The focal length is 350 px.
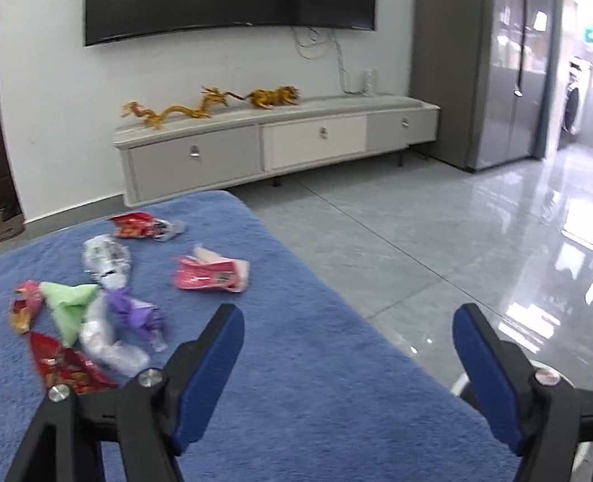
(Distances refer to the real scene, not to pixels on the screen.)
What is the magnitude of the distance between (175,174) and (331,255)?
2.374 feet

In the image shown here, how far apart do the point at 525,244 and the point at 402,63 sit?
145.1 cm

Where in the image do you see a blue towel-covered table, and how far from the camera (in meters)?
(298, 399), 0.248 meters

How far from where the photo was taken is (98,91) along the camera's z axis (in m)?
1.263

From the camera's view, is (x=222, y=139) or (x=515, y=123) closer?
(x=222, y=139)

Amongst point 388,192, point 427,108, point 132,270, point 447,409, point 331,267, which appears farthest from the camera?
point 427,108

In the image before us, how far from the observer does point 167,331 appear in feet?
1.018

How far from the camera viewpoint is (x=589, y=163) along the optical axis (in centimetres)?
224.9

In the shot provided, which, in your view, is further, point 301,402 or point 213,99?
point 213,99

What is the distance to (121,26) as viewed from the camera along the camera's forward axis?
44.13 inches

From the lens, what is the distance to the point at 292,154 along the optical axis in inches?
63.35

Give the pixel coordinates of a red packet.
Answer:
[65,365]

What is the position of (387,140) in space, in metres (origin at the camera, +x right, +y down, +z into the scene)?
(0.509, -0.567, 1.843)

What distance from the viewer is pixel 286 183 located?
1.800m

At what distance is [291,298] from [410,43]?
2214 millimetres

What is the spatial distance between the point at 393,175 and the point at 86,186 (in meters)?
1.645

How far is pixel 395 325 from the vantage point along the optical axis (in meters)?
0.919

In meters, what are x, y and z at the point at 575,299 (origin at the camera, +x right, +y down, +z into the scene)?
(0.955, 0.228, 0.898)

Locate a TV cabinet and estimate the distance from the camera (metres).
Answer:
[276, 151], 1.560 metres

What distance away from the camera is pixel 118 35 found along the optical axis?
113.3 centimetres
